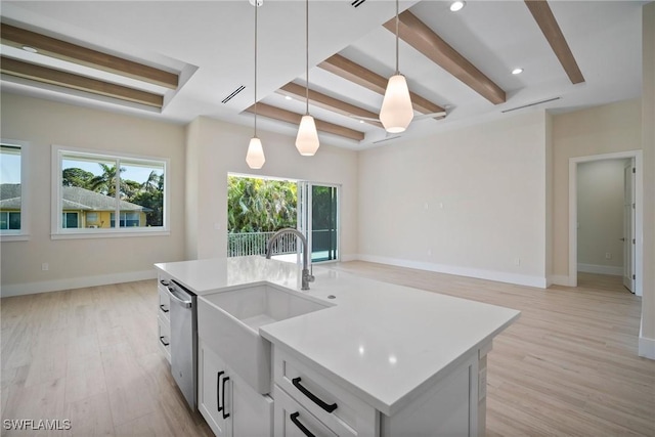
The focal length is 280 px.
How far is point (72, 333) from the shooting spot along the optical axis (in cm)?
298

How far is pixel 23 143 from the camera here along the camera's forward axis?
4234 mm

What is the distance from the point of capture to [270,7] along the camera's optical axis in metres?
2.35

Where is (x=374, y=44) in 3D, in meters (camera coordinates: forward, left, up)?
(3.24, -0.54, 2.00)

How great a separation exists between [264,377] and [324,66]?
344 cm

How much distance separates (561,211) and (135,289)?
742 centimetres

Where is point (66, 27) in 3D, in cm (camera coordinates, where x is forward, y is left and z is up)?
(292, 271, 198)

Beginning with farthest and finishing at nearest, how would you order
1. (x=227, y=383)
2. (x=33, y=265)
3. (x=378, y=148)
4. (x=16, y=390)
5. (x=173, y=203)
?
(x=378, y=148) → (x=173, y=203) → (x=33, y=265) → (x=16, y=390) → (x=227, y=383)

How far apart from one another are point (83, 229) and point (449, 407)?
19.6 ft

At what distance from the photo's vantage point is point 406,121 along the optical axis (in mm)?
1496

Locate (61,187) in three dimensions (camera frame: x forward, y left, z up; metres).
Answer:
(4.58, 4.32, 0.50)

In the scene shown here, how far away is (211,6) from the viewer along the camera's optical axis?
2.36 metres

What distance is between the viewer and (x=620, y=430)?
64.8 inches

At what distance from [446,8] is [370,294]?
111 inches

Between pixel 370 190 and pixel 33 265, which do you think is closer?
pixel 33 265

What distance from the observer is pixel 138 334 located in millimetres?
2984

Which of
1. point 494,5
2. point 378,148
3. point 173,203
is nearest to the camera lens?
point 494,5

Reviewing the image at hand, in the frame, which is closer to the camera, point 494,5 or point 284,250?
point 494,5

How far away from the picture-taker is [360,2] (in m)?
2.25

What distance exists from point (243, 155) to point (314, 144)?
4.05 m

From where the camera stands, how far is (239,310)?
1804mm

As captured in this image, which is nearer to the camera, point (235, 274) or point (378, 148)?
point (235, 274)

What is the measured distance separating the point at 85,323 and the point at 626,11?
6.36 m
